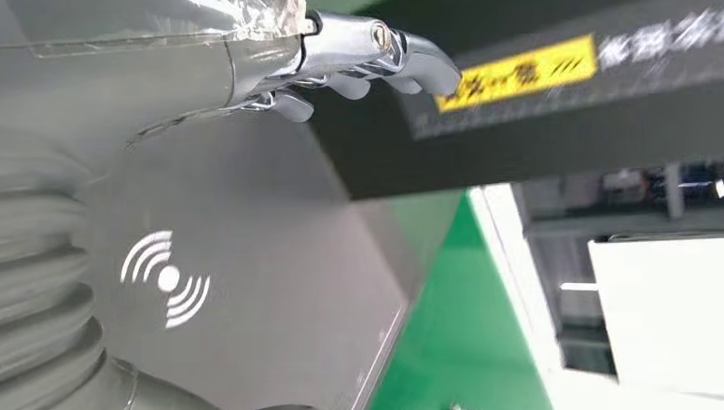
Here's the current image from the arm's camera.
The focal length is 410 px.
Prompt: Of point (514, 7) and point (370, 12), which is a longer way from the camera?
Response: point (370, 12)

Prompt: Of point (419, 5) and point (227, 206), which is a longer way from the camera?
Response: point (227, 206)

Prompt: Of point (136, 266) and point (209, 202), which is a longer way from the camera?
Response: point (209, 202)

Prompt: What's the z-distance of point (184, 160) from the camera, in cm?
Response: 25.1

